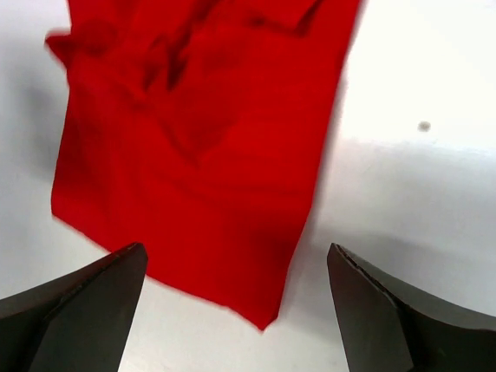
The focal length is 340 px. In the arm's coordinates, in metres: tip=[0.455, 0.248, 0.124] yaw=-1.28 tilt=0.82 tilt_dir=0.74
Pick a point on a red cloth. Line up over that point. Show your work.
Red cloth: at (201, 99)
Spot straight below the gripper: (302, 216)
Offset right in the picture ≈ -0.079 m
Offset up in the picture ≈ 0.082 m
Picture right, in the arm's axes = (cos(yaw), sin(yaw)) = (cos(-1.28), sin(-1.28)) = (0.287, -0.958)
Picture up, in the arm's axes = (-sin(yaw), cos(yaw)) = (0.958, 0.287)
Move = offset right × picture right + offset up × picture up = -0.079 × (0.287, -0.958) + 0.082 × (0.958, 0.287) = (0.056, 0.099) m
Target = tip + move = (0.455, 0.248) + (0.056, 0.099) = (0.511, 0.347) m
Length of the move = √(0.056² + 0.099²) = 0.114 m
Lined up already (within 0.02 m)? 0.114 ≥ 0.02, so no
